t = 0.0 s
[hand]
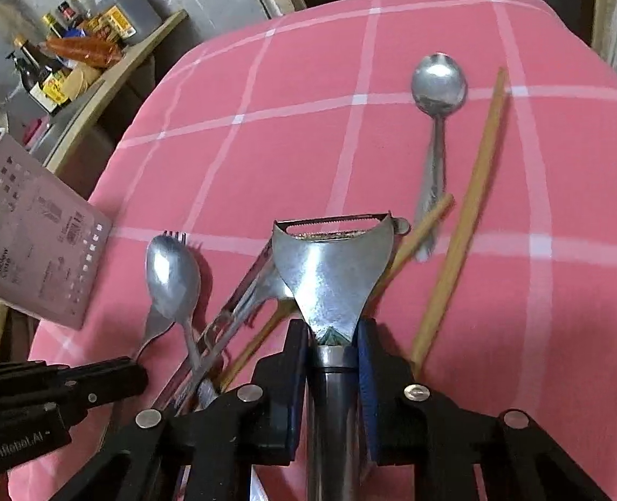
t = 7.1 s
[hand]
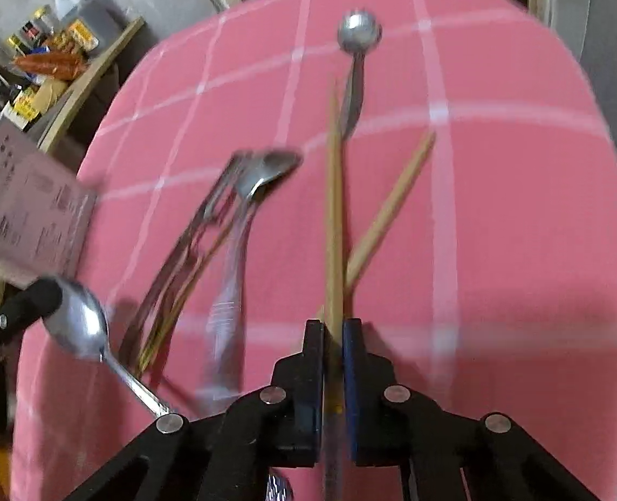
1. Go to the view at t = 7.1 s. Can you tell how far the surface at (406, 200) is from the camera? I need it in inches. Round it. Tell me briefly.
5 inches.
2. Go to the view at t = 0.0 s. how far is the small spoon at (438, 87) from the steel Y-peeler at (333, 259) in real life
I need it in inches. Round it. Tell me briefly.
~5 inches
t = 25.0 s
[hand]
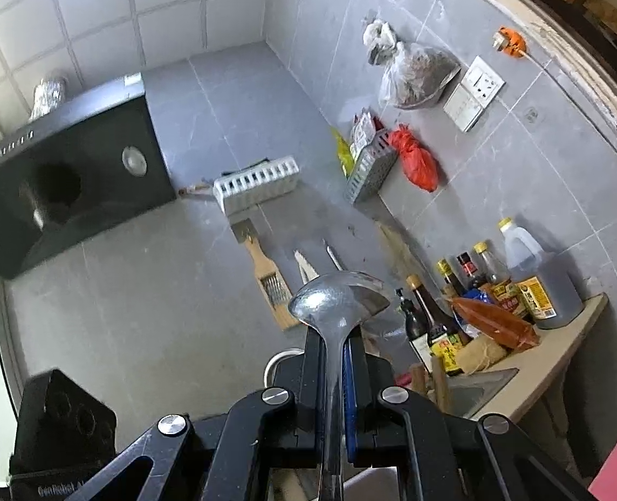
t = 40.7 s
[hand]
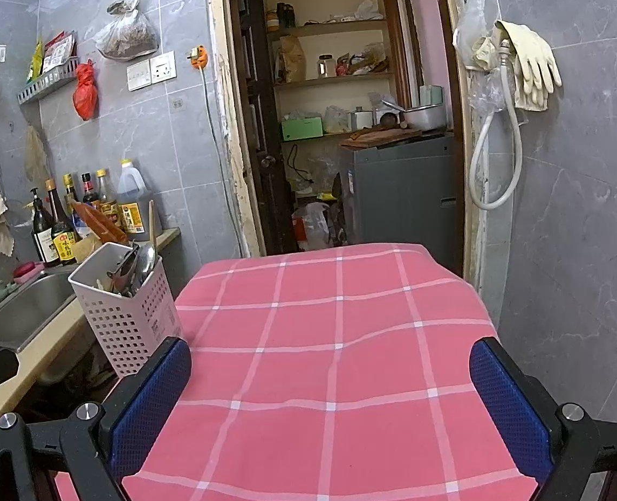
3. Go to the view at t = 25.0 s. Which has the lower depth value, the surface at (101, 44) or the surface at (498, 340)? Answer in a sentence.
Pretty sure it's the surface at (498, 340).
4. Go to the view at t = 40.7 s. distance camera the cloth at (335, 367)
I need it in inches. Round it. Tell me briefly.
About 14 inches from the camera.
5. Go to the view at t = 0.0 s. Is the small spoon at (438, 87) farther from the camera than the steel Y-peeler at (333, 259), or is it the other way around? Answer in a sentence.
The more distant is the small spoon.
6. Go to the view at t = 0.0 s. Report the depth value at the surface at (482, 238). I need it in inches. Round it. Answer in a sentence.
I'd say 5 inches.
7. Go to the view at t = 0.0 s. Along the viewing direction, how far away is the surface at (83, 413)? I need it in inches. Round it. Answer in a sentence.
Its depth is about 5 inches.
